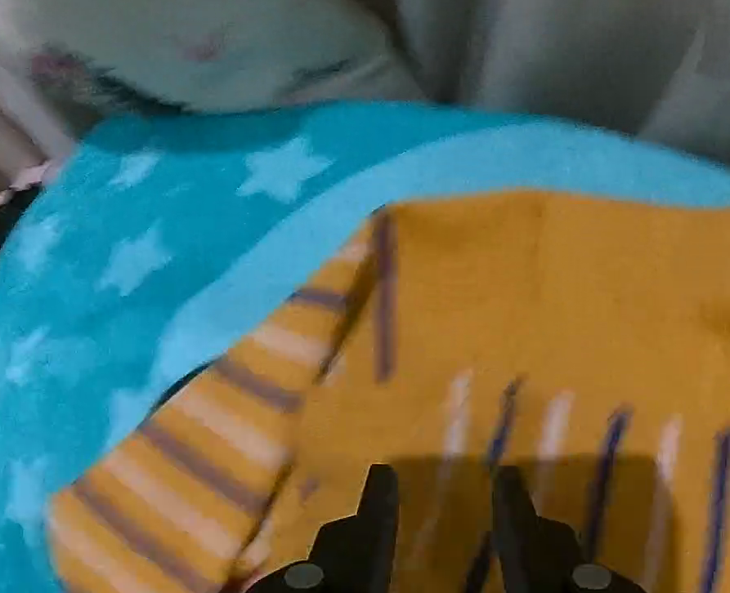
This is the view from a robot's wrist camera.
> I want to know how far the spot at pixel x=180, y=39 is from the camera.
About 0.266 meters
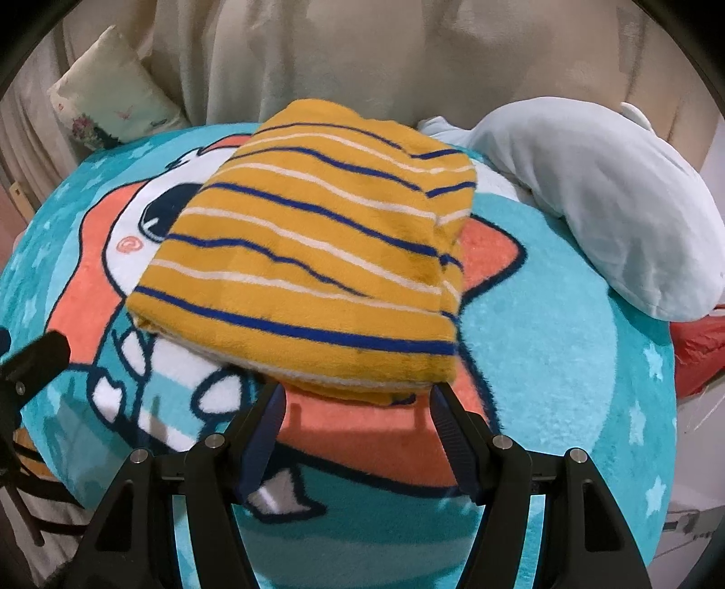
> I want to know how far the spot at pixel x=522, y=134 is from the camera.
About 0.229 meters
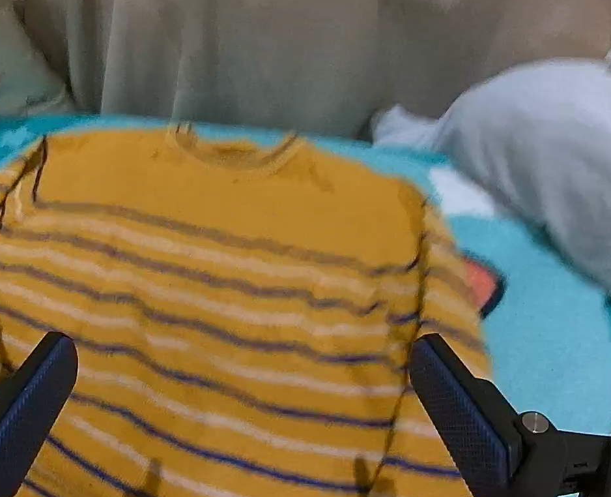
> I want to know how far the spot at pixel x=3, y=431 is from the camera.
About 0.058 meters
